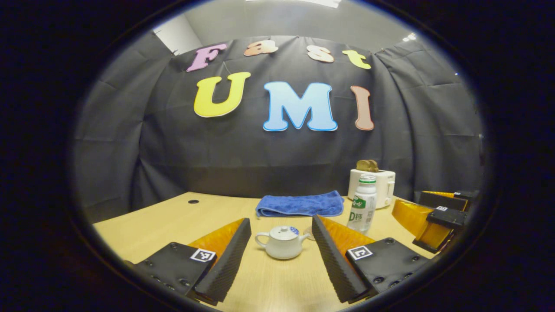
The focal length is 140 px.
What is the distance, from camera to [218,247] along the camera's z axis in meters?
0.075

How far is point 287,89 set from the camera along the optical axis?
67.7 centimetres

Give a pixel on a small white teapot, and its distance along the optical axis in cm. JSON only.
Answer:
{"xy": [282, 244], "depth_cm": 23.6}

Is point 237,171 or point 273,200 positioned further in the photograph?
point 237,171

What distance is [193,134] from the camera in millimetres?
666

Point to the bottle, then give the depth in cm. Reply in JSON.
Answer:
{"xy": [362, 209], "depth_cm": 24.5}

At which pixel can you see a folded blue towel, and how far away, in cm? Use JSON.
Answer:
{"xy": [300, 205], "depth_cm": 53.7}

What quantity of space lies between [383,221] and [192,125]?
40.33 inches

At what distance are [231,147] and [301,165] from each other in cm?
37.4

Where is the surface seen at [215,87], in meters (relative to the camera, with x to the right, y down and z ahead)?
(-0.388, -0.488, 0.664)

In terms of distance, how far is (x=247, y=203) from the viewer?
64.7 centimetres

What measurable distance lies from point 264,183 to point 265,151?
18.9cm

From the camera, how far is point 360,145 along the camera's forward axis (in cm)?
69.8

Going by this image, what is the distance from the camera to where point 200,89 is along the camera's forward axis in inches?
25.26

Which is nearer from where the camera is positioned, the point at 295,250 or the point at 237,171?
the point at 295,250

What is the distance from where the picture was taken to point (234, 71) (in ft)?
2.199

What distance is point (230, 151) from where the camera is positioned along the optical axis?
0.696 meters

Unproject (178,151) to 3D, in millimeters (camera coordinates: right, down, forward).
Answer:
(-603, -57, 663)

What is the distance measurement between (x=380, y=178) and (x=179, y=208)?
858mm

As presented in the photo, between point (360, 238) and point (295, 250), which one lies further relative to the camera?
point (295, 250)
